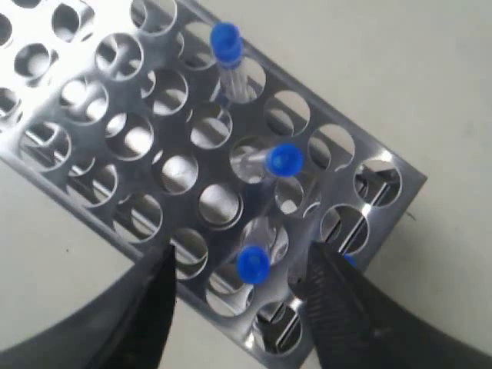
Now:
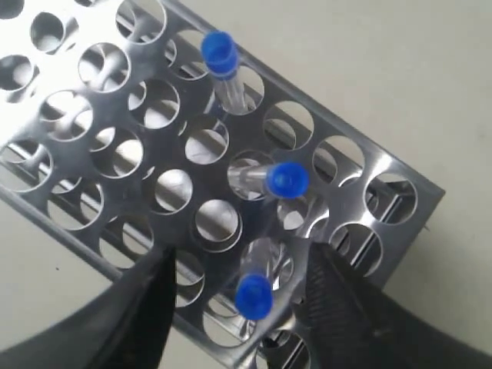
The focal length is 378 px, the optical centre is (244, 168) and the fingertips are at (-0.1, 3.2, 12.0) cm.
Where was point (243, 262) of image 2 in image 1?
[242, 239]
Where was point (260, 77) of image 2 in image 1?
[261, 68]
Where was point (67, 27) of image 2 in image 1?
[83, 18]
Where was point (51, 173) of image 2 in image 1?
[70, 154]
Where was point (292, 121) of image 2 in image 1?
[290, 112]
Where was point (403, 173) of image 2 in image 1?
[390, 160]
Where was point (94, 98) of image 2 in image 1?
[110, 84]
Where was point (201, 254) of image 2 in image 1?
[205, 231]
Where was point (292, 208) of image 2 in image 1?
[287, 198]
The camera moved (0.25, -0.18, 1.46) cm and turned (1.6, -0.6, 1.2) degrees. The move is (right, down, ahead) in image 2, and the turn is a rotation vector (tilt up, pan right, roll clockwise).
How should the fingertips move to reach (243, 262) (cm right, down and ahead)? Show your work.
In image 1: (242, 239)
Lens distortion: small
Without the rotation = (242, 239) rotated by (-1.6, 0.6, -1.2) degrees = (248, 250)
Parallax in y = 250 - 262 = -12 px
Pixels from centre = 250 - 168 = 82 px
Depth = (focal length * move down - pixels from centre * move ahead) / parallax = (378 * (-0.18) - 82 * 1.46) / (-12) = (-68.04 - 119.72) / (-12) = -187.76 / (-12) = 15.6 cm
Right of the camera = (x - centre x) * depth / focal length = (243 - 244) * 15.6 / 378 = 0.0 cm
Down from the camera = (y - centre y) * depth / focal length = (262 - 168) * 15.6 / 378 = 3.9 cm
Offset = (right, down, depth) - fingertips = (0.0, 3.9, 15.6) - (-0.1, 3.2, 12.0) = (0.1, 0.7, 3.6) cm
Between the fingers? no
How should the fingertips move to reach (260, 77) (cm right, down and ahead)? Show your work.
In image 1: (261, 68)
Lens distortion: small
Without the rotation = (261, 68) rotated by (-1.6, 0.6, -1.2) degrees = (263, 79)
Parallax in x = 263 - 260 = 3 px, too small to triangulate
Estimated depth ~ 15.9 cm
Right of the camera = (x - centre x) * depth / focal length = (260 - 244) * 15.9 / 378 = 0.7 cm
Down from the camera = (y - centre y) * depth / focal length = (77 - 168) * 15.9 / 378 = -3.8 cm
Offset = (right, down, depth) - fingertips = (0.7, -3.8, 15.9) - (-0.1, 3.2, 12.0) = (0.8, -7.0, 3.9) cm
Between the fingers? no
